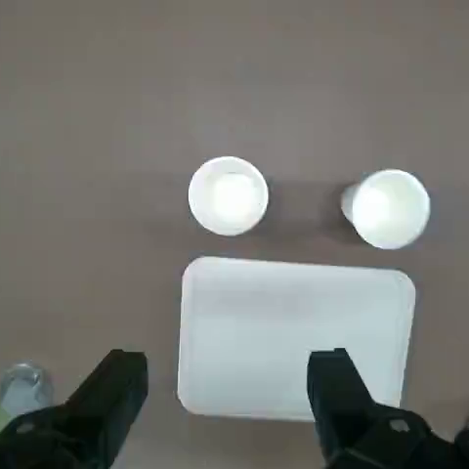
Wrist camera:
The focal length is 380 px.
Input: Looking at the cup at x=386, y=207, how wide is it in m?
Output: 0.079
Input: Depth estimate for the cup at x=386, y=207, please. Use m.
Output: 0.427
